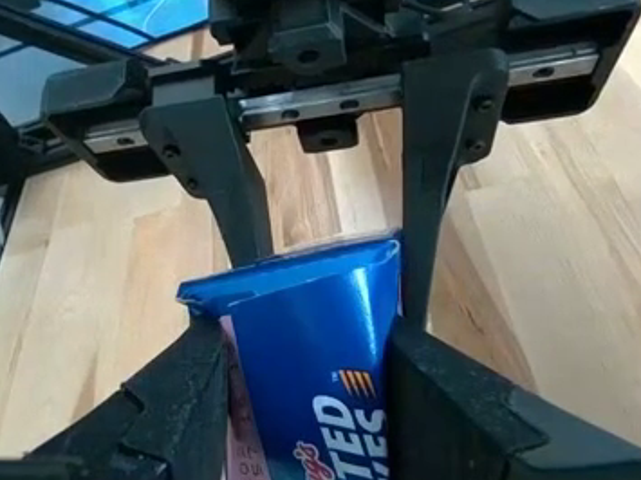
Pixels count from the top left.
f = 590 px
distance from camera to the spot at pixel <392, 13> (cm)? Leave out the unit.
18.6
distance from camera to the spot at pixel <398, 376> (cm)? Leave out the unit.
8.9
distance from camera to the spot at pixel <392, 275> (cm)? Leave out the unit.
9.9
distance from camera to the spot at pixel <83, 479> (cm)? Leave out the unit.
3.6
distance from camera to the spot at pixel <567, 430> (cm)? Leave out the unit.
6.7
